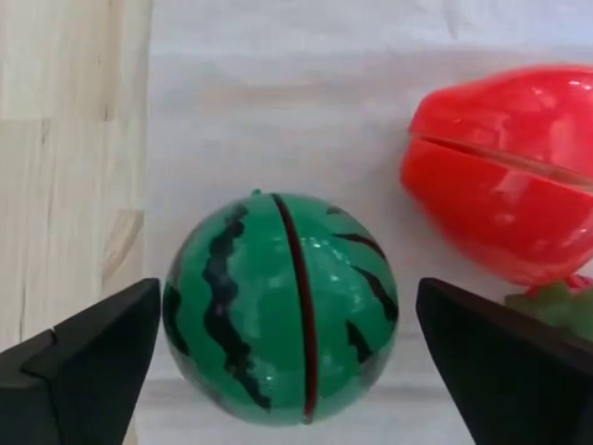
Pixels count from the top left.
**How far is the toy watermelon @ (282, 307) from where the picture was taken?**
About 3.4 inches.

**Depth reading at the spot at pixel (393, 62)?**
About 6.0 inches.

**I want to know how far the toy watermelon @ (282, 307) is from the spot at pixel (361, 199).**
About 2.8 inches.

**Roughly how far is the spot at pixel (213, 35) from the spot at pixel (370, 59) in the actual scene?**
About 2.4 inches.

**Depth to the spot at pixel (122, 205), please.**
About 5.7 inches.

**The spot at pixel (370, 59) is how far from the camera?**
About 6.0 inches.

